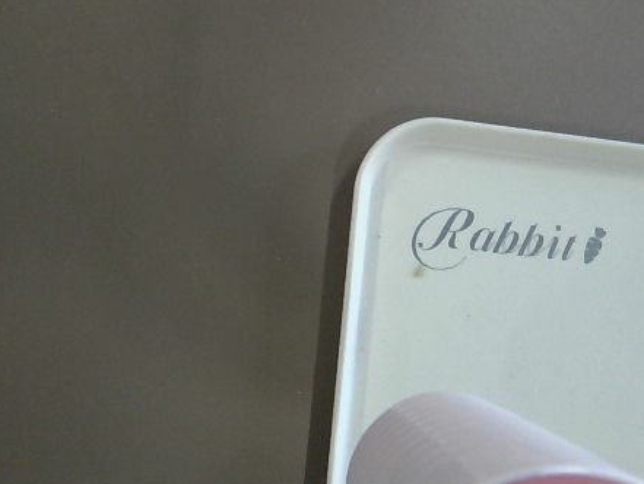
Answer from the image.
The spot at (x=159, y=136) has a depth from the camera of 11.0 in.
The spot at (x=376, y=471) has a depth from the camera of 8.1 in.
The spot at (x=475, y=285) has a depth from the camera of 11.6 in.
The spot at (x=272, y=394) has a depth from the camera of 11.1 in.
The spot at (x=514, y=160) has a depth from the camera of 11.9 in.
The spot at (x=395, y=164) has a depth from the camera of 11.5 in.
